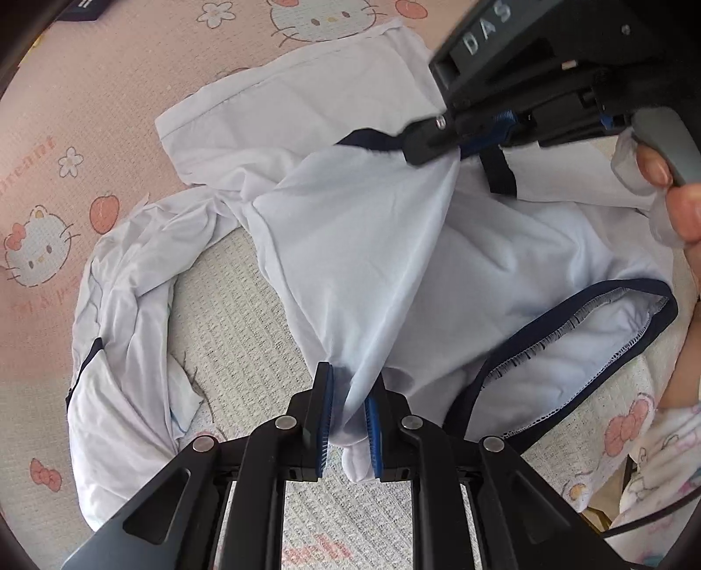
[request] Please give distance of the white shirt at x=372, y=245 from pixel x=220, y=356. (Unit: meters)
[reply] 0.130 m
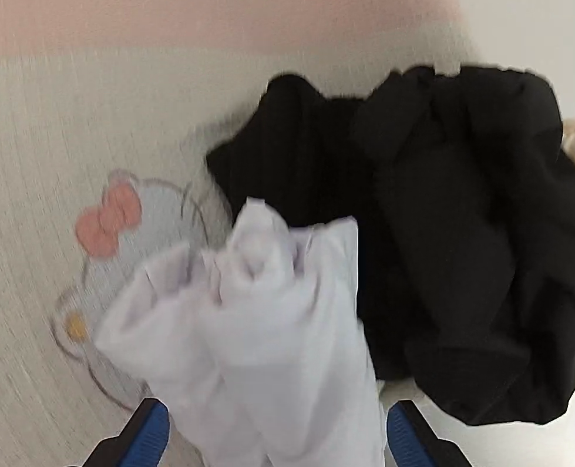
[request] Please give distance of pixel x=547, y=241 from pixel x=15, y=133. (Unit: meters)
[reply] 0.282 m
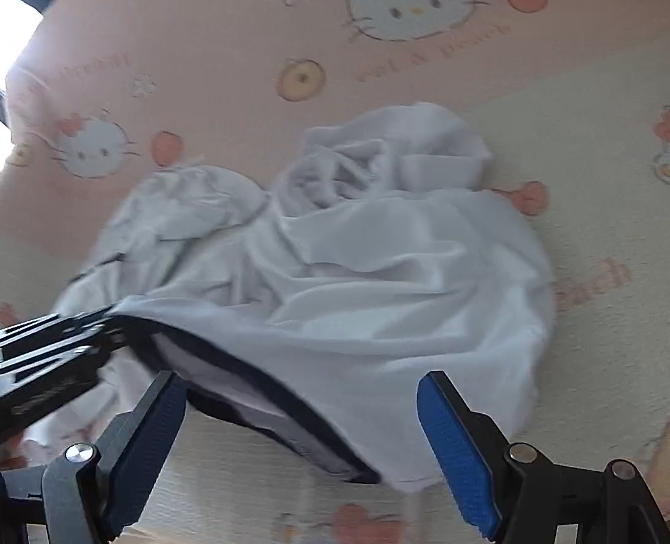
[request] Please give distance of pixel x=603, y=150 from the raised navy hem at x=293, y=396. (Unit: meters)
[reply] 0.295 m
